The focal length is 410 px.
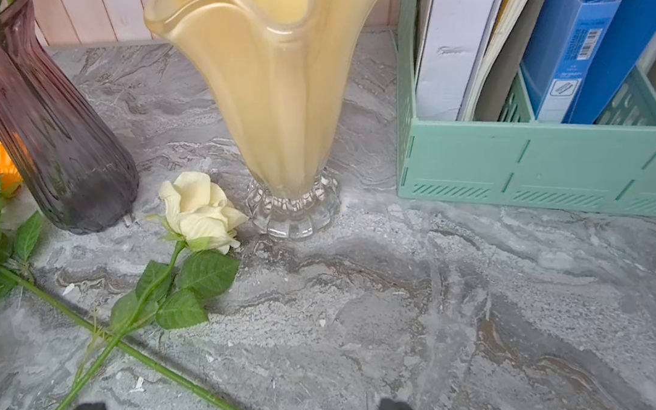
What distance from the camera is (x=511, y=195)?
15.25 inches

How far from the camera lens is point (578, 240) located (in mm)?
380

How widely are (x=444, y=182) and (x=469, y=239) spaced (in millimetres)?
50

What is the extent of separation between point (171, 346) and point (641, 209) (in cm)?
39.6

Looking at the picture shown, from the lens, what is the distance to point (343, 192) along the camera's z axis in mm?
412

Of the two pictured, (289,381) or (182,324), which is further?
(289,381)

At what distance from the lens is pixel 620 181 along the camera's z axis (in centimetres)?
36.2

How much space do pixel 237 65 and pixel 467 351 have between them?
25.4cm

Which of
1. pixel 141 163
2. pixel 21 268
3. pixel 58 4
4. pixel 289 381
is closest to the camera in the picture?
pixel 289 381

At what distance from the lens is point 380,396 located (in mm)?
311

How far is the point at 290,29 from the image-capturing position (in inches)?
7.45

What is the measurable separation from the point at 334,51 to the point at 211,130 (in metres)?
0.270

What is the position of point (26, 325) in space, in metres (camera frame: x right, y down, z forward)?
(-0.281, 0.106, 0.332)

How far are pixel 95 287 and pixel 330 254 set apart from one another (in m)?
0.226

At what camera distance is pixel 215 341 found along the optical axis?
33.0 cm

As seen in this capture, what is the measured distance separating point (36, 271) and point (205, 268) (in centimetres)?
19.1

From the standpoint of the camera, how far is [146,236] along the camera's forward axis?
38.6cm

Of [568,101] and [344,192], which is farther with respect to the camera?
[344,192]

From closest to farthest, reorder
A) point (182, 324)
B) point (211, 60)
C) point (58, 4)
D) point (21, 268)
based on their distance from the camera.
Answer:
point (211, 60), point (182, 324), point (21, 268), point (58, 4)

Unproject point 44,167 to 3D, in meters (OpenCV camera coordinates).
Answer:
(-0.248, -0.030, 0.312)

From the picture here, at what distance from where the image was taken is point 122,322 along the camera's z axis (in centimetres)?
32.0

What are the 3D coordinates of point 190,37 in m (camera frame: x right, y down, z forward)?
(-0.073, -0.083, 0.201)

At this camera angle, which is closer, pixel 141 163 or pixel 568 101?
pixel 568 101
